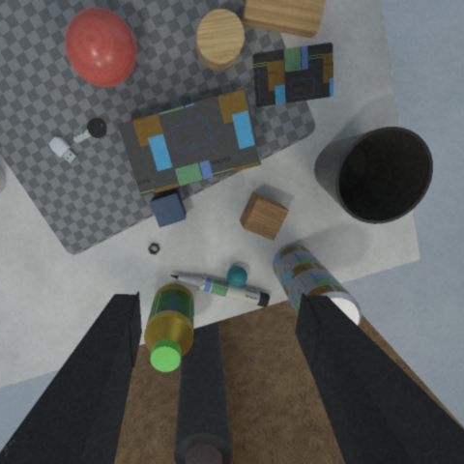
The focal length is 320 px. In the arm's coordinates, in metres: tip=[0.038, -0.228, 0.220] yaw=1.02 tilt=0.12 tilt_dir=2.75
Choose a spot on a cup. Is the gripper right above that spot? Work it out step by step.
Cup: pixel (376, 173)
Where the gripper would land: (205, 185)
Error right in the picture ~ 0.190 m
Error up in the picture ~ 0.022 m
Picture right, in the arm's axes = (cos(yaw), sin(yaw)) = (cos(1.02), sin(1.02)) = (0.523, 0.852)
Picture up, in the arm's axes = (-sin(yaw), cos(yaw)) = (-0.852, 0.523)
Move = error right * picture right + error up * picture up = 0.190 * (0.523, 0.852) + 0.022 * (-0.852, 0.523) = (0.081, 0.173) m
Target = tip + move = (0.038, -0.228) + (0.081, 0.173) = (0.119, -0.055) m
Distance to move = sqrt(0.081**2 + 0.173**2) = 0.191 m
Lined up (within 0.02 m)? 0.191 >= 0.02, so no
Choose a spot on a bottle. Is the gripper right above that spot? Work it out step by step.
Bottle: pixel (170, 326)
Where the gripper would land: (205, 185)
Error right in the picture ~ -0.034 m
Error up in the picture ~ -0.137 m
Picture right, in the arm's axes = (cos(yaw), sin(yaw)) = (cos(1.02), sin(1.02)) = (0.523, 0.852)
Picture up, in the arm's axes = (-sin(yaw), cos(yaw)) = (-0.852, 0.523)
Move = error right * picture right + error up * picture up = -0.034 * (0.523, 0.852) + (-0.137) * (-0.852, 0.523) = (0.099, -0.101) m
Target = tip + move = (0.038, -0.228) + (0.099, -0.101) = (0.137, -0.329) m
Distance to move = sqrt(0.099**2 + (-0.101)**2) = 0.141 m
Lined up (within 0.02 m)? 0.141 >= 0.02, so no
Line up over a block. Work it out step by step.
Block: pixel (168, 208)
Where the gripper would land: (205, 185)
Error right in the picture ~ -0.042 m
Error up in the picture ~ -0.022 m
Picture right, in the arm's axes = (cos(yaw), sin(yaw)) = (cos(1.02), sin(1.02)) = (0.523, 0.852)
Picture up, in the arm's axes = (-sin(yaw), cos(yaw)) = (-0.852, 0.523)
Move = error right * picture right + error up * picture up = -0.042 * (0.523, 0.852) + (-0.022) * (-0.852, 0.523) = (-0.003, -0.047) m
Target = tip + move = (0.038, -0.228) + (-0.003, -0.047) = (0.035, -0.275) m
Distance to move = sqrt((-0.003)**2 + (-0.047)**2) = 0.047 m
Already lined up (within 0.02 m)? 0.047 >= 0.02, so no
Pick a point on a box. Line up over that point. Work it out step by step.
Box: pixel (191, 142)
Where the gripper would land: (205, 185)
Error right in the picture ~ -0.016 m
Error up in the picture ~ 0.050 m
Picture right, in the arm's axes = (cos(yaw), sin(yaw)) = (cos(1.02), sin(1.02)) = (0.523, 0.852)
Picture up, in the arm's axes = (-sin(yaw), cos(yaw)) = (-0.852, 0.523)
Move = error right * picture right + error up * picture up = -0.016 * (0.523, 0.852) + 0.050 * (-0.852, 0.523) = (-0.051, 0.013) m
Target = tip + move = (0.038, -0.228) + (-0.051, 0.013) = (-0.013, -0.215) m
Distance to move = sqrt((-0.051)**2 + 0.013**2) = 0.053 m
Already lined up (within 0.02 m)? 0.053 >= 0.02, so no
